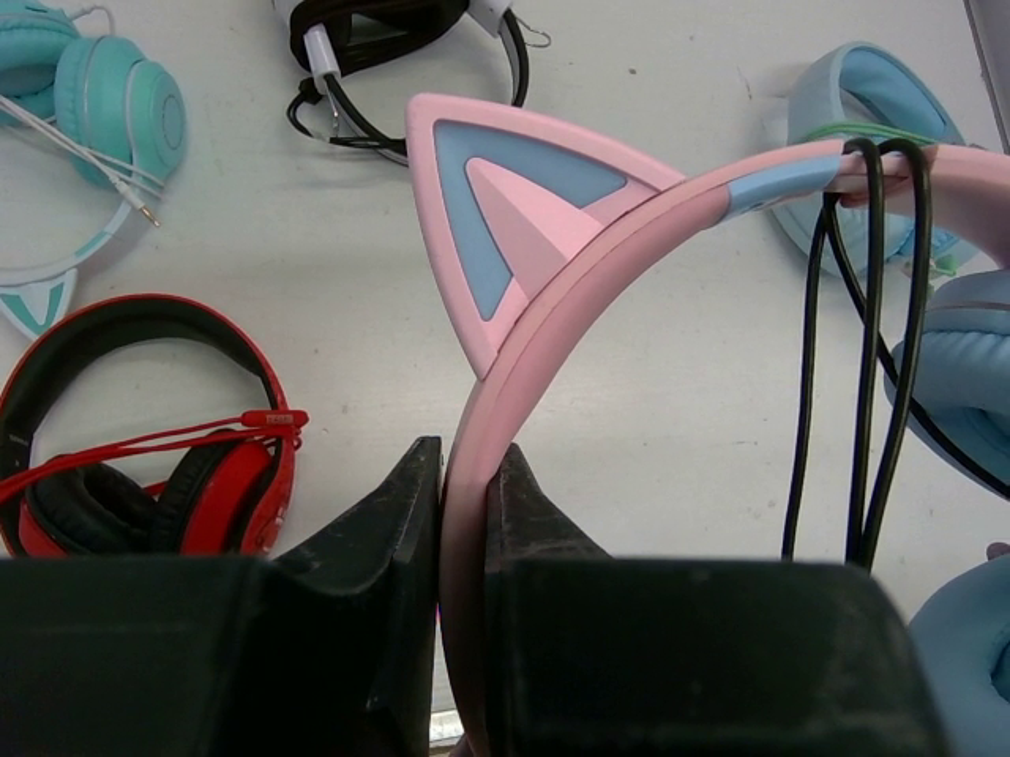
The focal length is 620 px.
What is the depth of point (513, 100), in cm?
44.8
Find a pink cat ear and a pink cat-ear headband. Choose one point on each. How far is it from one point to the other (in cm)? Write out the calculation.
Pink cat ear: pixel (516, 188), depth ≈ 11.6 cm
Pink cat-ear headband: pixel (545, 213), depth ≈ 11.6 cm
Difference in the image plane ≈ 0.7 cm
Depth difference = 11.6 - 11.6 = 0.0 cm
Total distance = sqrt(difference in the image plane^2 + depth difference^2) = sqrt(0.7^2 + 0.0^2) = 0.7 cm
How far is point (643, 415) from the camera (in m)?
0.471
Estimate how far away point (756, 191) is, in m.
0.114
